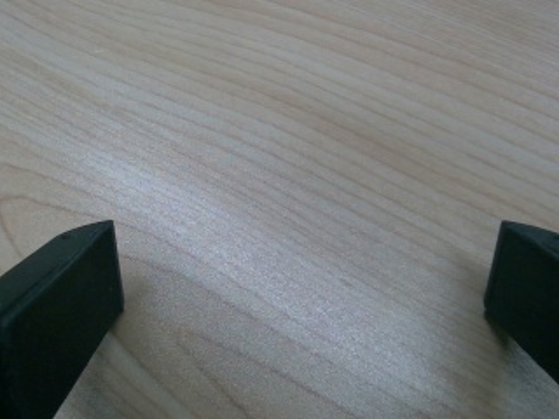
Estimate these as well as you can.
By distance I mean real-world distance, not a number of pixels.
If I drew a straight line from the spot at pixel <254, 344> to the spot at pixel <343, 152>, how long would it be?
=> 6.2 cm
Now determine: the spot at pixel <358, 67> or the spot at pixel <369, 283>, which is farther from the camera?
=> the spot at pixel <358, 67>
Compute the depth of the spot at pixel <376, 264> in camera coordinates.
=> 10.2 cm
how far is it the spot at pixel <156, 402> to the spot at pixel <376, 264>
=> 6.3 cm
